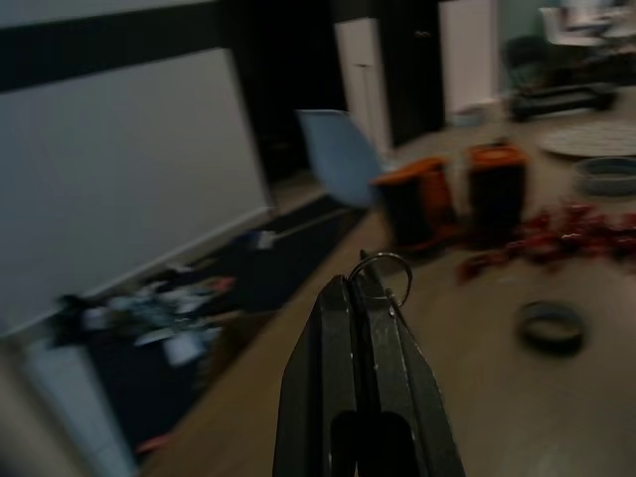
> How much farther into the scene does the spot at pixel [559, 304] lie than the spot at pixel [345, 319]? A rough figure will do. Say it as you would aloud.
Twenty-five centimetres.
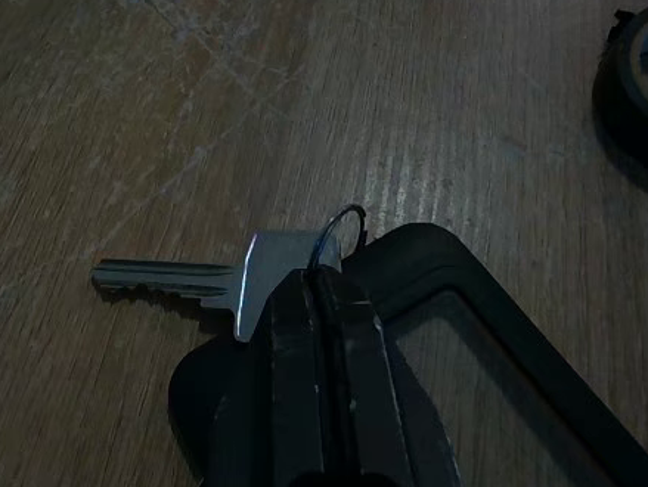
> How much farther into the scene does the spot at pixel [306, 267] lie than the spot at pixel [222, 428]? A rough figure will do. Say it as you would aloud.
Five centimetres.
